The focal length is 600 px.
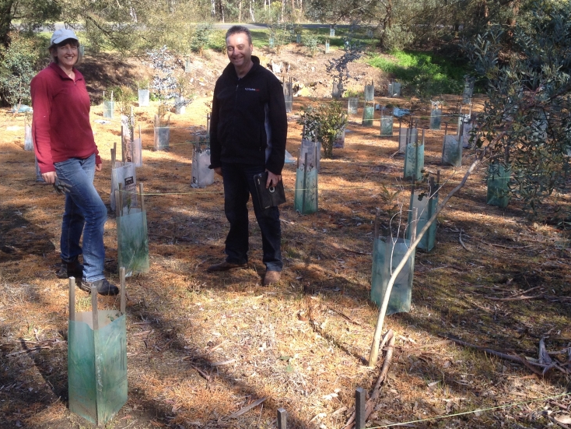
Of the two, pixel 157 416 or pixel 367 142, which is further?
pixel 367 142

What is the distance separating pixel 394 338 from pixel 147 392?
139cm

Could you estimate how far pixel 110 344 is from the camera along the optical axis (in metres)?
2.56

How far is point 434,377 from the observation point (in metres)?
3.07

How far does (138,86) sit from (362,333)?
50.0ft

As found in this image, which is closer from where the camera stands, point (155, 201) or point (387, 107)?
point (155, 201)

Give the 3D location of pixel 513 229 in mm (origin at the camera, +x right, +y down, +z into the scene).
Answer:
(2048, 132, 5464)

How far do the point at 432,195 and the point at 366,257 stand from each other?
862mm

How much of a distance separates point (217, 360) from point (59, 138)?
1.56 metres

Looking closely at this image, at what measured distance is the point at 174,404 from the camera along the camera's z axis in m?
2.80

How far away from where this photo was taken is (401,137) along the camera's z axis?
29.6 ft

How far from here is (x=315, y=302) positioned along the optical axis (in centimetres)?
387

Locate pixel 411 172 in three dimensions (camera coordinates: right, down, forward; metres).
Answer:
(1.55, -0.52, 7.45)

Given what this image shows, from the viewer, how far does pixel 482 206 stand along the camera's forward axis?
6.30m

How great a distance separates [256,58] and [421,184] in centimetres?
188

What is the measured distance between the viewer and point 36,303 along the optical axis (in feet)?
12.3

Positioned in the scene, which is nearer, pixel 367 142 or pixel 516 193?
pixel 516 193

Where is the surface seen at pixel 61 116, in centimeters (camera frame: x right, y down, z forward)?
(-130, -57, 347)

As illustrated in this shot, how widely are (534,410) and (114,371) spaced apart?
6.21 feet

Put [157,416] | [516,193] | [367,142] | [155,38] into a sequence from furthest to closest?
[155,38]
[367,142]
[516,193]
[157,416]

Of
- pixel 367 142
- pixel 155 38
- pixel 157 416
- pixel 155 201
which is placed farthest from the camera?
pixel 155 38

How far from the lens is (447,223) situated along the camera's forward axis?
18.6 ft

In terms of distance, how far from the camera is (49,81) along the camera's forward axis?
3400 millimetres
